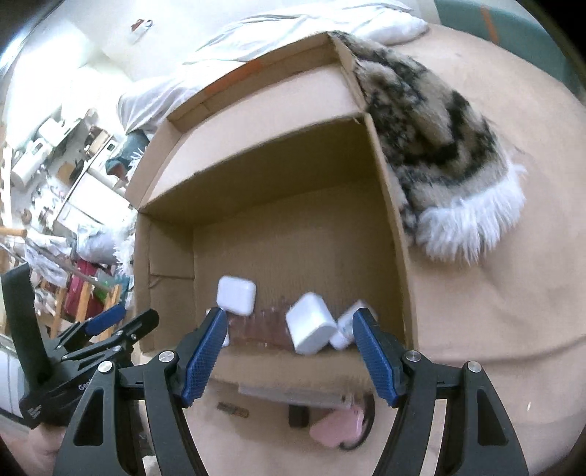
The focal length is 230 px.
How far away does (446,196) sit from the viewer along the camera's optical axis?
17.6 cm

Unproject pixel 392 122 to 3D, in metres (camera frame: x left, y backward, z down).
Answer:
(-0.109, -0.195, -0.141)

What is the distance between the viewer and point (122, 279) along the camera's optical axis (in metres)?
1.384

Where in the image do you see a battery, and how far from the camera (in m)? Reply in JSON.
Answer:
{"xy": [233, 409], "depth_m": 0.218}

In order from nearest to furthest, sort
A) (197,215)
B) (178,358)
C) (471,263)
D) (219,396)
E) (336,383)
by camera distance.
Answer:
1. (178,358)
2. (336,383)
3. (471,263)
4. (219,396)
5. (197,215)

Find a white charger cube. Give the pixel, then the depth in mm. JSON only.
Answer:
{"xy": [309, 323], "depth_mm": 192}

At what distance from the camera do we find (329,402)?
0.167 m

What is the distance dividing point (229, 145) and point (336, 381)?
0.697 feet

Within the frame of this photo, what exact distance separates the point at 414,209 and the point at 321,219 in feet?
0.327

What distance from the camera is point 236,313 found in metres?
0.256

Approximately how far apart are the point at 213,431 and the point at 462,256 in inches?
13.63

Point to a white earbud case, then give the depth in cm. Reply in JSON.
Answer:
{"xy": [236, 294], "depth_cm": 25.5}

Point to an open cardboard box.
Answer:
(388, 205)

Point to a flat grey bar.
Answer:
(293, 395)

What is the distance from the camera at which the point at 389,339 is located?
8.5cm

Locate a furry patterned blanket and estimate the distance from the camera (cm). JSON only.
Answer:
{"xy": [440, 145], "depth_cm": 18.3}

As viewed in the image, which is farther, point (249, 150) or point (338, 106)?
point (249, 150)

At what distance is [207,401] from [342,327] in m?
0.207

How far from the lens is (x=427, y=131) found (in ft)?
0.592

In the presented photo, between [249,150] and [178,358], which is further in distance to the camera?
[249,150]

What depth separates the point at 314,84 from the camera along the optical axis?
0.602ft

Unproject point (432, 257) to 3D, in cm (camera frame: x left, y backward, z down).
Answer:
(-13.5, -18.6, 0.4)

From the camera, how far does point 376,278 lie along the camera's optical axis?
208mm
